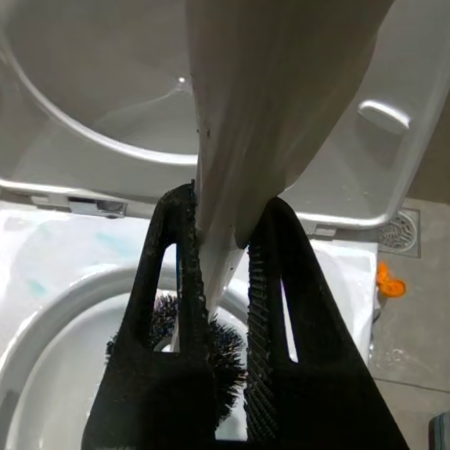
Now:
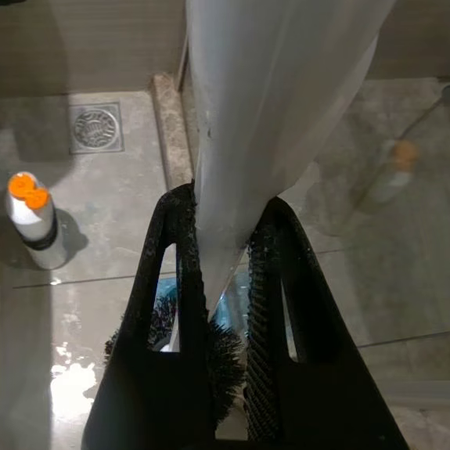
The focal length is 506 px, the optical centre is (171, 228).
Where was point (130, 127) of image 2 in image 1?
[428, 236]
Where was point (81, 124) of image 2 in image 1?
hidden
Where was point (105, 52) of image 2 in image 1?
[431, 163]
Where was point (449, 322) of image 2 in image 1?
out of view
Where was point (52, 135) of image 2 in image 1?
hidden
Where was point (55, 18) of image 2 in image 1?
hidden
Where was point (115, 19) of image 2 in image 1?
out of view
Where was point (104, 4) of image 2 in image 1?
out of view
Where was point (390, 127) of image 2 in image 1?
out of view
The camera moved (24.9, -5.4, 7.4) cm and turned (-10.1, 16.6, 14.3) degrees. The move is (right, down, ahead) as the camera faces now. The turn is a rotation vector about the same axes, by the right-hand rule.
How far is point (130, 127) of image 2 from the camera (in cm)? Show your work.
Match in image 1: (428, 236)
Lens distortion: small
Without the rotation = (428, 236) rotated by (10.1, -16.6, -14.3) degrees = (252, 108)
Disparity in x = 252 − 130 = 122 px
Pixels from centre = 252 − 171 = 81 px
Depth = (focal length × move right − pixels from centre × move ahead) ÷ disparity = (506 × 24.9 − 81 × 7.4) ÷ 122 = (12599.4 − 599.4) ÷ 122 = 12000 ÷ 122 = 98.4 cm
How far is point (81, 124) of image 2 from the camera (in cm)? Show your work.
Match in image 1: hidden, so can't triangulate
Estimated depth ≈ 96.1 cm
